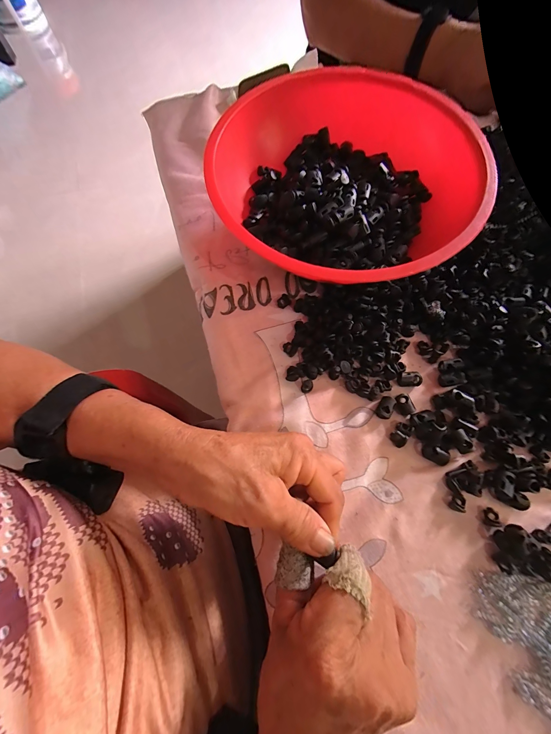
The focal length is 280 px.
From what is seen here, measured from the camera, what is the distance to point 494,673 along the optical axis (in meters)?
0.199

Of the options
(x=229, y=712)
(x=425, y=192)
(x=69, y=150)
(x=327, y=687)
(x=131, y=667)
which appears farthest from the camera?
(x=69, y=150)

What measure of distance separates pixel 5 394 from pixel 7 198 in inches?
41.51

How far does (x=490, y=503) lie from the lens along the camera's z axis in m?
0.235

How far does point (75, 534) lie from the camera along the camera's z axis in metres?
0.168

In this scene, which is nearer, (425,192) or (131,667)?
(131,667)

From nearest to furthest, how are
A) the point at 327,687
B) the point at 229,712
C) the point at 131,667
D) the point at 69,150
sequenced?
the point at 327,687, the point at 131,667, the point at 229,712, the point at 69,150

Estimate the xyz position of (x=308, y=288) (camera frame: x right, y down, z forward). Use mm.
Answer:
(36, -86, 301)

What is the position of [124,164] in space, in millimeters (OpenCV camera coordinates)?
(-472, -633, 863)

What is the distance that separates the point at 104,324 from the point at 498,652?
89.4 cm

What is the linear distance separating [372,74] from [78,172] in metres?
0.877

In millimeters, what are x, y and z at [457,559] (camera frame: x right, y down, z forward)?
(146, 155, 222)

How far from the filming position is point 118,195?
82.7cm

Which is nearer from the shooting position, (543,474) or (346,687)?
(346,687)

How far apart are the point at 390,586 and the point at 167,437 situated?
0.206 meters

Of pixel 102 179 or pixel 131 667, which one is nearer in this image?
pixel 131 667

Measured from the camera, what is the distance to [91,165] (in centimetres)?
82.1

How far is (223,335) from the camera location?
0.910 feet

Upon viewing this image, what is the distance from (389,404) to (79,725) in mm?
267

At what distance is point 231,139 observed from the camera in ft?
0.875

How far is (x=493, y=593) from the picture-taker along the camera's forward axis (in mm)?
210

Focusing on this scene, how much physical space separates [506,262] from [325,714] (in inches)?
15.20

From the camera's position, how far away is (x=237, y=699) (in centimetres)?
20.2
